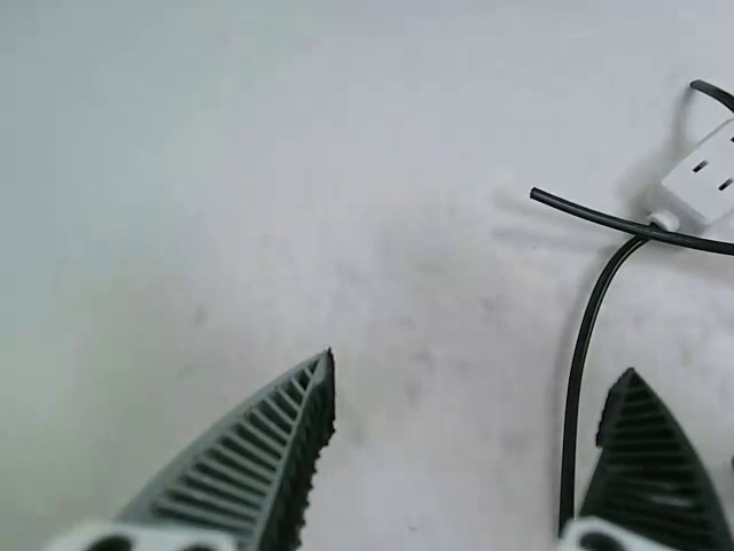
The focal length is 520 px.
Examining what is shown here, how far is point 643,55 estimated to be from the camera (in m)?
0.221

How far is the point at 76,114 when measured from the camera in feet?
0.796

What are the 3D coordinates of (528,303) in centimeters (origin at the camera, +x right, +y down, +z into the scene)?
(6.2, 1.3, 18.8)

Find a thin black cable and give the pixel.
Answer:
(578, 366)

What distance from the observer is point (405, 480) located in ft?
0.560

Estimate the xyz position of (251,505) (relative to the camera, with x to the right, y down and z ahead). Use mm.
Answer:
(-16, 37, 83)

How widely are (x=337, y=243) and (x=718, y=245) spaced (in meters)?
0.135

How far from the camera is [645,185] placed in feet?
0.657

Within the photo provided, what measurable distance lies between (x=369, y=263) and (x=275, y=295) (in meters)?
0.038

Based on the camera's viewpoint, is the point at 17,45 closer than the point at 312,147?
No

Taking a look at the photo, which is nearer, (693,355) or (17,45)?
(693,355)

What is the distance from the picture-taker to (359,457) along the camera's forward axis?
0.175 m

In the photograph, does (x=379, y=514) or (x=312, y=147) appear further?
(x=312, y=147)

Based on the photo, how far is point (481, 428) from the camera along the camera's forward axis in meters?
0.174

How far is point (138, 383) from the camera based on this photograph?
0.629 ft

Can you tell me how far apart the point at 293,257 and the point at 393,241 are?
0.132 ft

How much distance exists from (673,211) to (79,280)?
9.02 inches

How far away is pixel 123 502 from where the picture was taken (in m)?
0.176
